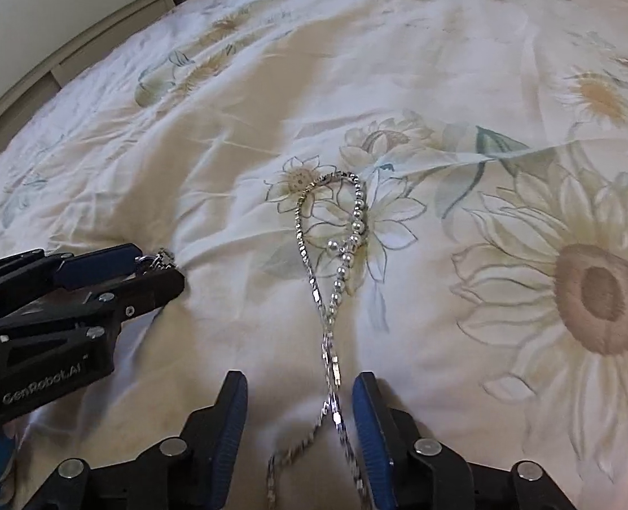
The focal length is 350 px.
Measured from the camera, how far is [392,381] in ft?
0.358

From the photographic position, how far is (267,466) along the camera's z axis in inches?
4.16

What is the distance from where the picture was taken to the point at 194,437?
75 millimetres

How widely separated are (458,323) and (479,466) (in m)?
0.054

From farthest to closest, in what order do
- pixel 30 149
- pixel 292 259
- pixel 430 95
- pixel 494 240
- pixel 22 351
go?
pixel 30 149 → pixel 430 95 → pixel 292 259 → pixel 494 240 → pixel 22 351

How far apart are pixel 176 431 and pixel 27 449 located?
0.114 m

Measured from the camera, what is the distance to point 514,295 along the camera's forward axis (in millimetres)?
114

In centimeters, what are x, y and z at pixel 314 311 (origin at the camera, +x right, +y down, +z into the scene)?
(0.0, 2.3, 13.8)

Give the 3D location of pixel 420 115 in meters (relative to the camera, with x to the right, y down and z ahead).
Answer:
(0.064, -0.085, 0.190)

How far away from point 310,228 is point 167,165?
0.344 feet

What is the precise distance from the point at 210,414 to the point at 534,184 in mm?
167

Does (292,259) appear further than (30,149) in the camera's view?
No

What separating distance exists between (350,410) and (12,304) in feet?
0.577

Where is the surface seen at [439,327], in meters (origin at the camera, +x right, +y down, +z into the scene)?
(0.044, 0.024, 0.113)

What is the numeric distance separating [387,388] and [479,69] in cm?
24.7

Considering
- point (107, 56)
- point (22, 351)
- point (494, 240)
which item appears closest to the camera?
point (22, 351)

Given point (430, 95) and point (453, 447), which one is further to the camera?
point (430, 95)

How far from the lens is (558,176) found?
5.60 inches

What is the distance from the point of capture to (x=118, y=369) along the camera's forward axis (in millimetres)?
141

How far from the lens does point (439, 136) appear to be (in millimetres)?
174

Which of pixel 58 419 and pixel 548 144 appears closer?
pixel 58 419

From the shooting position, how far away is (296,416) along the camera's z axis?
11.5 centimetres

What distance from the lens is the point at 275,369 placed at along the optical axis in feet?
0.420
